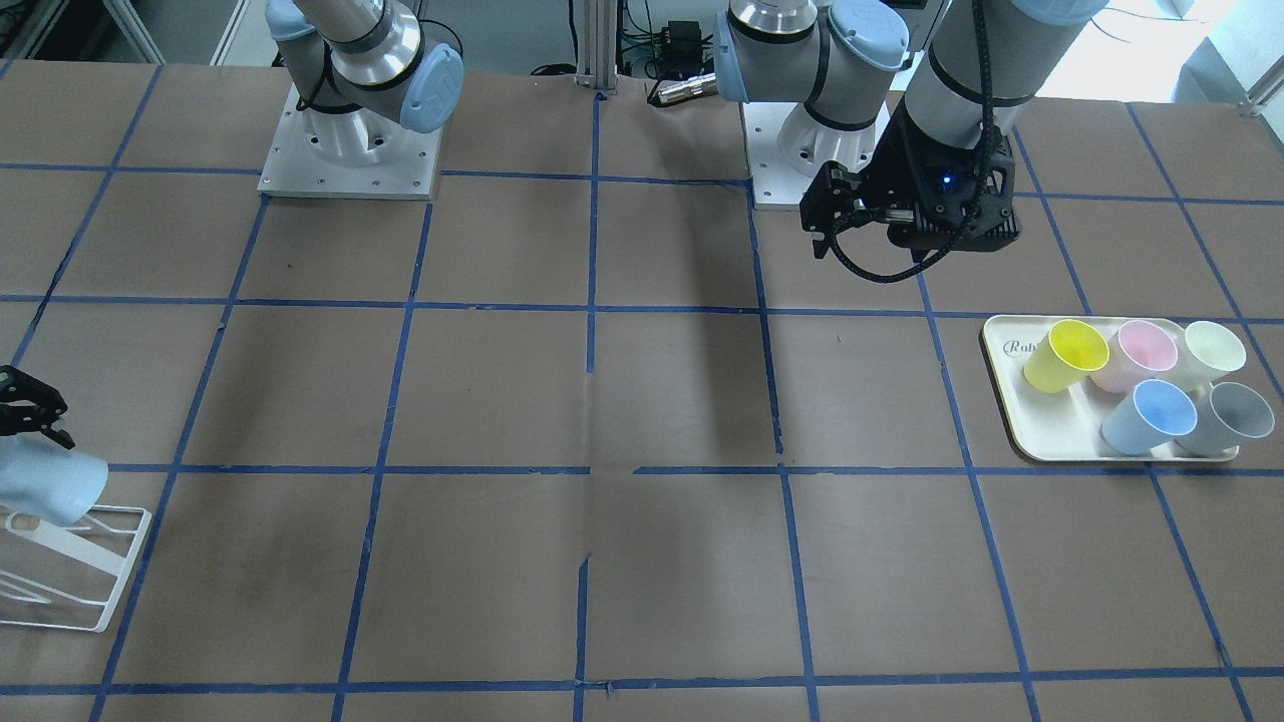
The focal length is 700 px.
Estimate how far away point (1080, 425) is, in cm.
91.0
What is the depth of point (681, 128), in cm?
114.4
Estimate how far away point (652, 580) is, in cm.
79.3
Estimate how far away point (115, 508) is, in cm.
80.1
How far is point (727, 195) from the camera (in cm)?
108.8
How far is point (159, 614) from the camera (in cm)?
74.5
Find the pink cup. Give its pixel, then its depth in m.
(1140, 349), 0.921 m
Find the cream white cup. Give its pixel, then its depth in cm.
(1206, 351), 92.3 cm
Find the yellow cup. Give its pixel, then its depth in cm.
(1072, 349), 92.1 cm
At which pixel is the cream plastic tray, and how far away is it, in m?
(1061, 425), 0.910 m
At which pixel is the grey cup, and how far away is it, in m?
(1227, 413), 0.880 m
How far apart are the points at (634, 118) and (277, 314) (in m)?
0.63
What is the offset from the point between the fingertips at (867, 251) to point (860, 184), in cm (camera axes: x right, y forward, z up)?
-3.4, -9.1, 3.8
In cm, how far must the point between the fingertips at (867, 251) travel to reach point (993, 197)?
11.8
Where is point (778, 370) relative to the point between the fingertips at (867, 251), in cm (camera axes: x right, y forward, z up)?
-2.4, 29.6, -11.1
